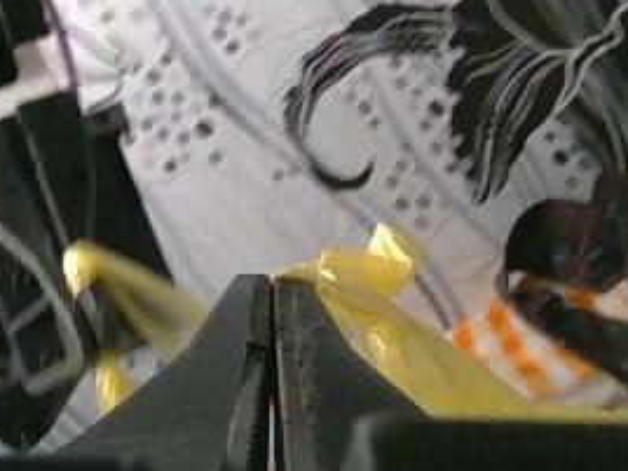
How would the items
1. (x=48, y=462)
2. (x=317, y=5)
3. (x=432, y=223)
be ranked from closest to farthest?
(x=48, y=462) < (x=317, y=5) < (x=432, y=223)

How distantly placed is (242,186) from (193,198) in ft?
0.152

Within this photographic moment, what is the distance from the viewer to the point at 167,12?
2.491ft

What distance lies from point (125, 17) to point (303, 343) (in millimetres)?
696

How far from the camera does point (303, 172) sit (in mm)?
835

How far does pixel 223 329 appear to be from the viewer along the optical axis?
113mm

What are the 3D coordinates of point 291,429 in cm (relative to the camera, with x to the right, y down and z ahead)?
(-0.2, 1.8, 8.4)

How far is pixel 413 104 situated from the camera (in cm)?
82.2

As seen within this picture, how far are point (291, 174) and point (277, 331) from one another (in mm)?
723

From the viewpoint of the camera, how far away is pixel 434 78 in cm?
81.5

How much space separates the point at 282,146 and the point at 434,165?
0.143 m

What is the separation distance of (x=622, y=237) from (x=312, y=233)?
0.274 meters

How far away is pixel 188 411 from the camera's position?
8.8 centimetres

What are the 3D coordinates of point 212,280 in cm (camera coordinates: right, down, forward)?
(-9.7, 4.1, 86.6)

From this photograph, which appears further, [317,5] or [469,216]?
[469,216]

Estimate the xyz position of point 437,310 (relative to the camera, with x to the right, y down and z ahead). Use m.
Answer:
(0.119, 0.072, 0.909)

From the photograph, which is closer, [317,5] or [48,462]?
[48,462]

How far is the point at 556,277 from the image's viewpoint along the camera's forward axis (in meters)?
0.824

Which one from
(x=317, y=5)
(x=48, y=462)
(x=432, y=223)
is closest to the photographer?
(x=48, y=462)

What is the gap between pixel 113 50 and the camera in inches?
30.16

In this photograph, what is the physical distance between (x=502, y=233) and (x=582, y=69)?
0.170 m

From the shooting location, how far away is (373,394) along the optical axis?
94 mm
